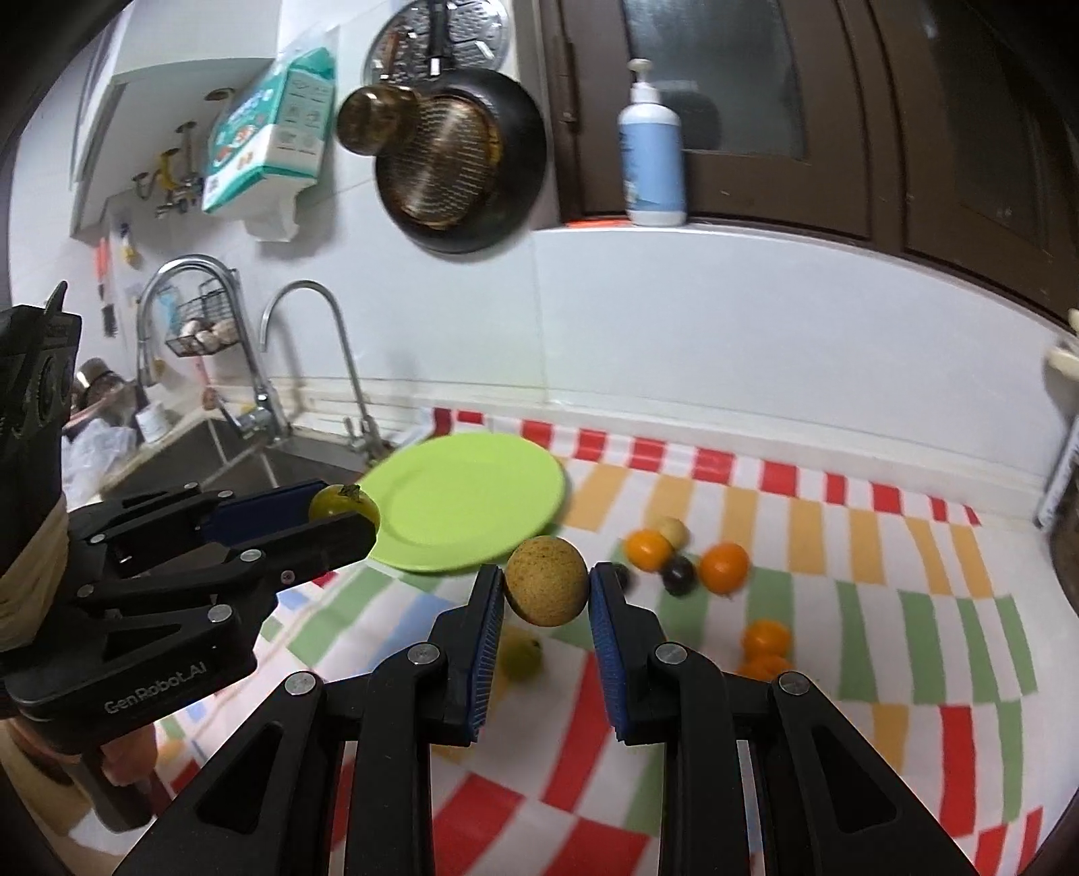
What does the round speckled tan fruit at [545, 570] measure across?
1. 2.2 centimetres 2. 3.8 centimetres
1. 2.2 centimetres
how far away is the yellow speckled fruit at [331, 500] from the camera in this shot
1. 7.4 centimetres 2. 28.7 centimetres 3. 14.6 centimetres
3. 14.6 centimetres
